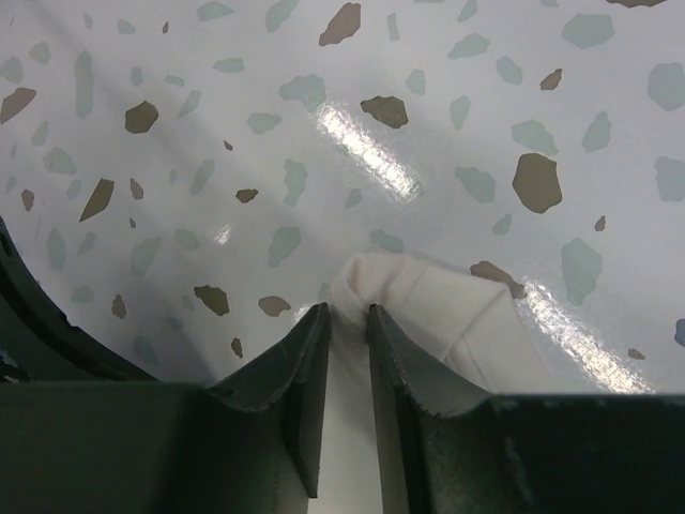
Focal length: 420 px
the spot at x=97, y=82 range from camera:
8in
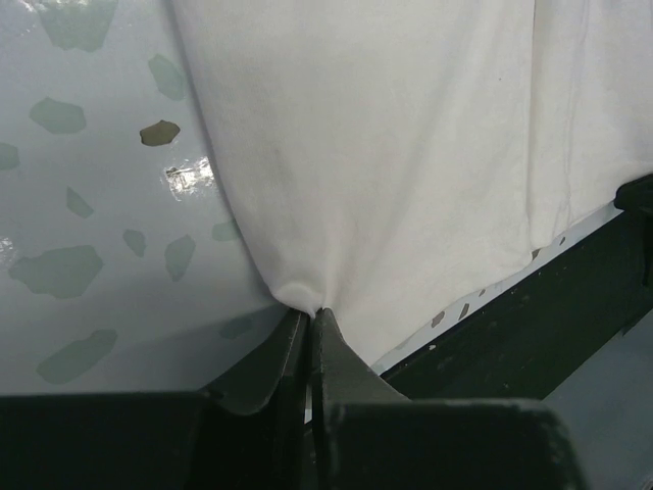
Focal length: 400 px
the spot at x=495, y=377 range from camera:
10in
